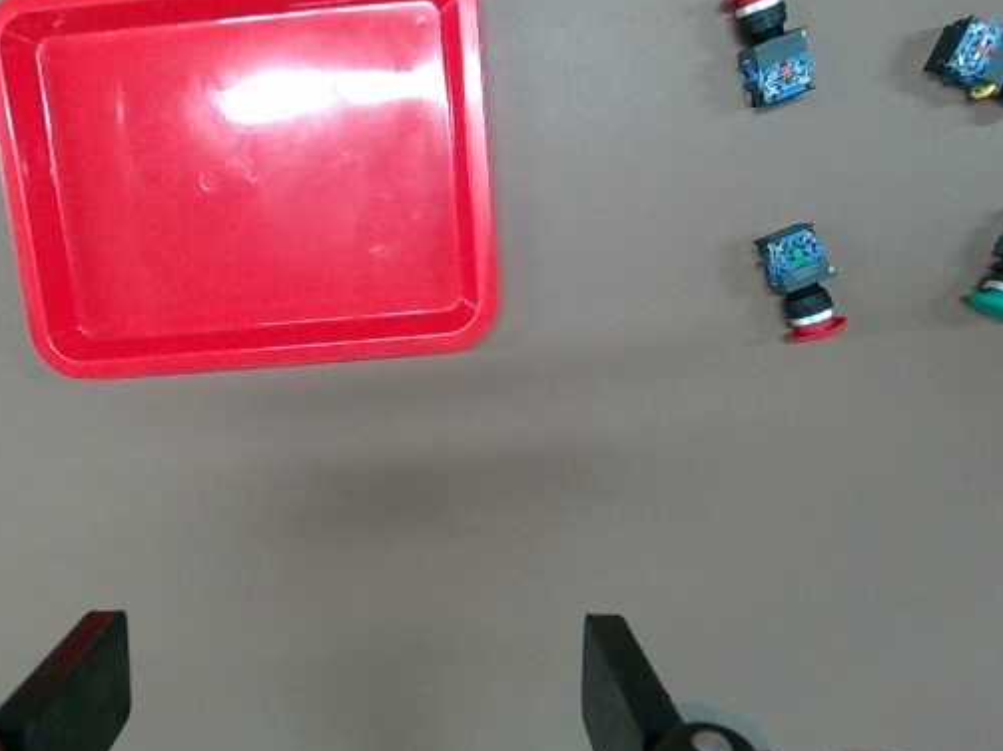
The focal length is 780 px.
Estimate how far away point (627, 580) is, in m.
0.590
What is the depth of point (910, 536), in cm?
57.7
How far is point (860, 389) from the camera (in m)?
0.559
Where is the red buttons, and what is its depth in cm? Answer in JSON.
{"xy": [766, 38], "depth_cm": 50.2}
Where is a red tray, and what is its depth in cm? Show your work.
Pixel: (244, 164)
Endpoints: (4, 187), (487, 147)
Span in the image = √((487 − 4)² + (187 − 147)²) = 485 px
Real span ≈ 33.2 cm
Depth = focal length × real span / span in the image = 780 × 33.2 / 485 = 53.4 cm
